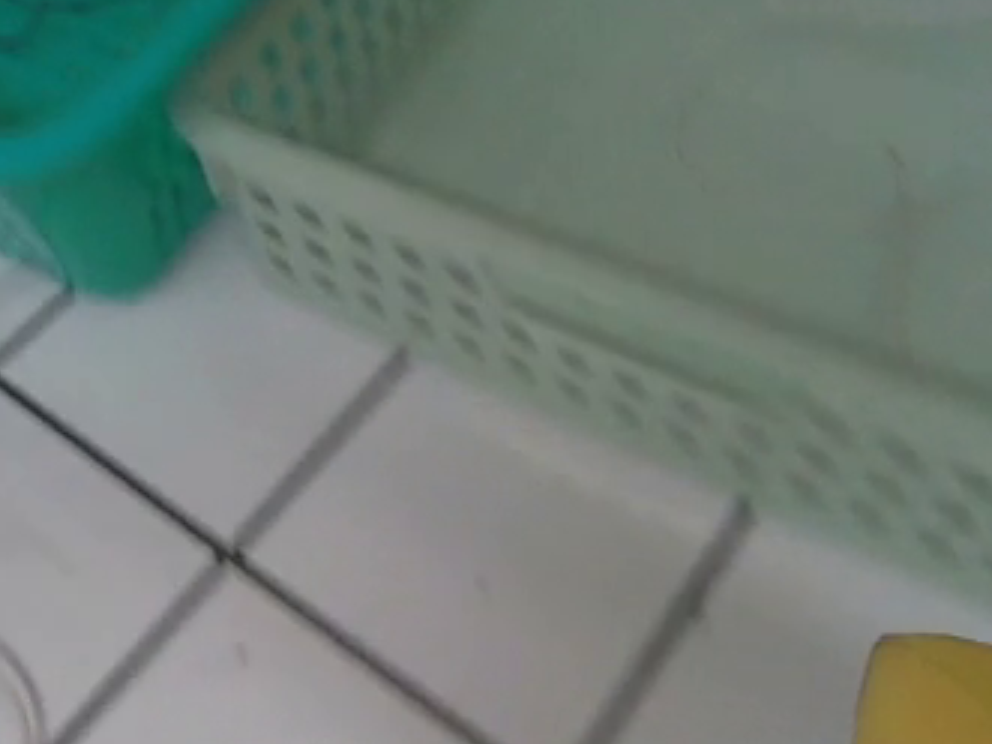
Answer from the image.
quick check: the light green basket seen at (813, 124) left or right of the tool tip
Right
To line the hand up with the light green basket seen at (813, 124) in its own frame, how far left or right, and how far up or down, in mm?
151 mm right, 54 mm down
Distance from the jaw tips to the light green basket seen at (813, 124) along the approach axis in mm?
290 mm
